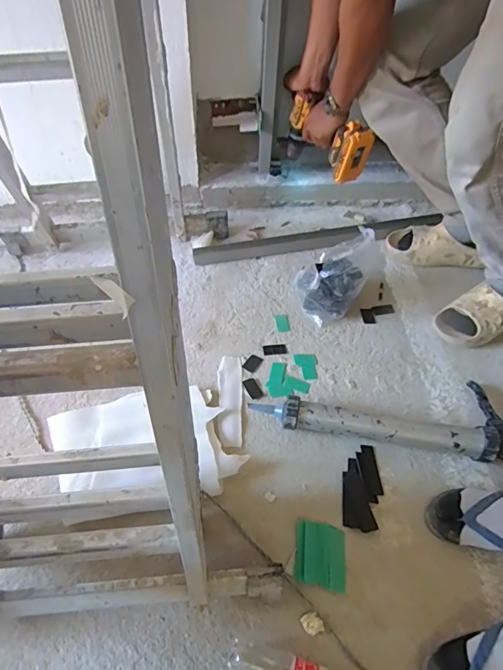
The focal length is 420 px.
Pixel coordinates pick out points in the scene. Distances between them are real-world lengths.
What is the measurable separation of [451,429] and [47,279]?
72.6 cm

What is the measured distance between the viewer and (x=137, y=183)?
0.740 feet

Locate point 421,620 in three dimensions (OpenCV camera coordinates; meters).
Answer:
(0.270, 0.456, 0.623)

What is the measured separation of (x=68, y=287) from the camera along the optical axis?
42.9 centimetres

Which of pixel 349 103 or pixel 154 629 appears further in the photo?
pixel 349 103

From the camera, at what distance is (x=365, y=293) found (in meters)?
1.066

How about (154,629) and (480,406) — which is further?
(480,406)

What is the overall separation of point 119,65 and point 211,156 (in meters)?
1.179

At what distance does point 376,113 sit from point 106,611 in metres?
1.126

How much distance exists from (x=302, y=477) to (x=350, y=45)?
0.813m

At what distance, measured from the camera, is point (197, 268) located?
3.722 ft

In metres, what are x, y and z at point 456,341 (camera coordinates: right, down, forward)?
(0.457, 0.024, 0.981)

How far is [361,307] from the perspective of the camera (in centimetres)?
104.8

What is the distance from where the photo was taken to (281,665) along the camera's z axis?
0.565 m

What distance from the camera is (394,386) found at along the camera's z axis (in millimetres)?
910

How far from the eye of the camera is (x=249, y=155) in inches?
51.42

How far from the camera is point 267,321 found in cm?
102.4

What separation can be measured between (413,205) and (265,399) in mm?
799

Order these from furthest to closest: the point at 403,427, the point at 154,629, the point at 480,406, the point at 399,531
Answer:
the point at 480,406 > the point at 403,427 > the point at 399,531 > the point at 154,629

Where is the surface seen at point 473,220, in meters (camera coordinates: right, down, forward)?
(0.410, -0.204, 0.852)

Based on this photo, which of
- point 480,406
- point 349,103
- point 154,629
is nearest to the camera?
point 154,629

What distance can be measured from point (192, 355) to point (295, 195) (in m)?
0.619

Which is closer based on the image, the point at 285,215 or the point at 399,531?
the point at 399,531
